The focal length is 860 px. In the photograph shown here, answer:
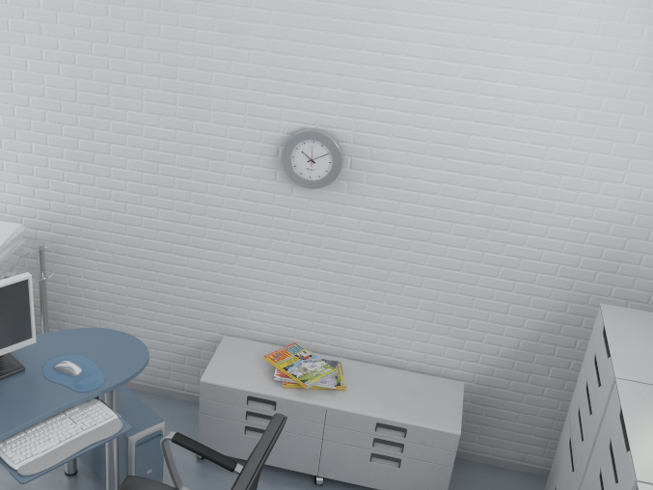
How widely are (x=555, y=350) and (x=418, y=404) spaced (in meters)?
0.71

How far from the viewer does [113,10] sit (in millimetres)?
3813

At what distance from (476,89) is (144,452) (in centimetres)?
215

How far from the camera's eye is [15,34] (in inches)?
155

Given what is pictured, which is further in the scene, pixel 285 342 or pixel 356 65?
pixel 285 342

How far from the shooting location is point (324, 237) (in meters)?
4.10

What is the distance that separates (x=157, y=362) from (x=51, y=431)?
1.39 metres

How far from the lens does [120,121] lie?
4.04 meters

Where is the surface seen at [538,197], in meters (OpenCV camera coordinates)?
(0.93, -0.21, 3.84)

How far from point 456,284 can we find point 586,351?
65 cm

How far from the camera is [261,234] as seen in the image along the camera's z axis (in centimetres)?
416

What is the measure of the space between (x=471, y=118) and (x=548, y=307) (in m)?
0.98

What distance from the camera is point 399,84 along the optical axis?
3.74 m

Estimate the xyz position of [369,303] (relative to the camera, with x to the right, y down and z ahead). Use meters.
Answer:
(0.21, 0.29, 4.21)

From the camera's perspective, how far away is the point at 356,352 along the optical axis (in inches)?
171

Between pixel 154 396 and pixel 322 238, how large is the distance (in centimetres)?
137

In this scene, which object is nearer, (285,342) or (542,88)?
(542,88)

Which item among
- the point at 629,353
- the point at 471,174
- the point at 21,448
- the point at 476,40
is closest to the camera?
the point at 21,448

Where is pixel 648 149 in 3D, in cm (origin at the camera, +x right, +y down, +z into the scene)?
(133, -39, 367)

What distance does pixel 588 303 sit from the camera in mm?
4012

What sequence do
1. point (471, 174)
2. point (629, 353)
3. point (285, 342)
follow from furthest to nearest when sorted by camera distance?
point (285, 342)
point (471, 174)
point (629, 353)

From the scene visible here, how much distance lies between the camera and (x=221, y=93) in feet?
12.8

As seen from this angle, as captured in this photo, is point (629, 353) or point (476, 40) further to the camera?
point (476, 40)
